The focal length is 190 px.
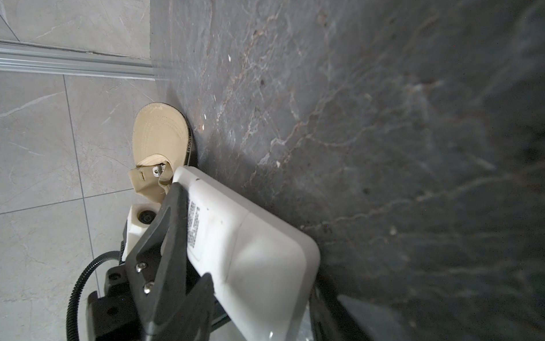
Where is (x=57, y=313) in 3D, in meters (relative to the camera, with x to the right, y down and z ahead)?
(-0.404, 0.251, 0.336)

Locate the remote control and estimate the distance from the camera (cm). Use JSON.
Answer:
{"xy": [245, 253], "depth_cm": 9.1}

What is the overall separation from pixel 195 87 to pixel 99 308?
188 millimetres

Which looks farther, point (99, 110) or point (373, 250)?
point (99, 110)

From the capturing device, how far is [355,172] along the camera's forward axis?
0.071 meters

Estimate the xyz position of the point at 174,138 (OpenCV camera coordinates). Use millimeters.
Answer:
(-138, -43, 265)

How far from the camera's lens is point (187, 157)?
0.723 feet

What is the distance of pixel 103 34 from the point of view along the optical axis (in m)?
0.393

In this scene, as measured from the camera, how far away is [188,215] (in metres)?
0.128

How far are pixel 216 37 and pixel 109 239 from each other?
1.526 feet

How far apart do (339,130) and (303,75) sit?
0.093 feet

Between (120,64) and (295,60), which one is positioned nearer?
(295,60)

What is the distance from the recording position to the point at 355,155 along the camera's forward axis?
70 millimetres

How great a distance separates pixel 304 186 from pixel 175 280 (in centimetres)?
9.8

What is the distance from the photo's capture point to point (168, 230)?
12.7 cm

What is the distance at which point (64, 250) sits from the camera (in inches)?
14.06

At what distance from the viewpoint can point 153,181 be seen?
33.5 centimetres

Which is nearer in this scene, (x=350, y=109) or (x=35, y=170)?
(x=350, y=109)
